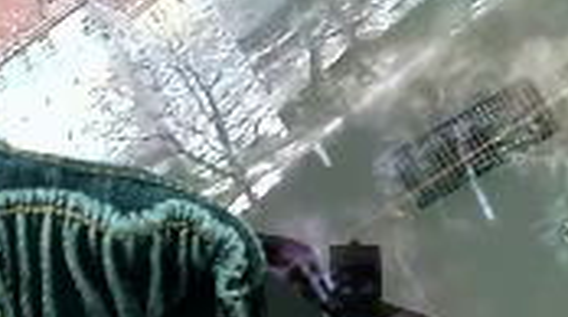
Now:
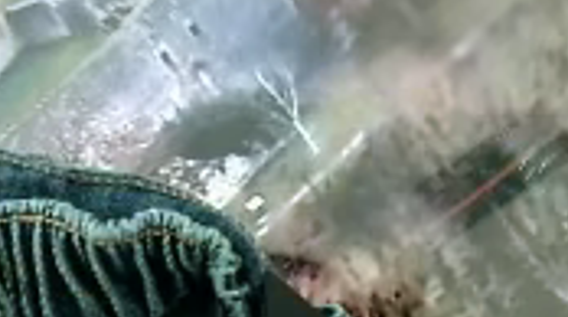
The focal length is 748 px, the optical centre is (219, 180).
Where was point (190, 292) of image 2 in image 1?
on the gripper
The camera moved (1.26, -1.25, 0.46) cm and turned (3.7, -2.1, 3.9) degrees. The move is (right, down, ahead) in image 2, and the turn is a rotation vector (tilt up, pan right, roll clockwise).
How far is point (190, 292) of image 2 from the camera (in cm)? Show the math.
Same point in image 1: it moves with the camera, so can't triangulate
Estimated depth: about 13.9 cm
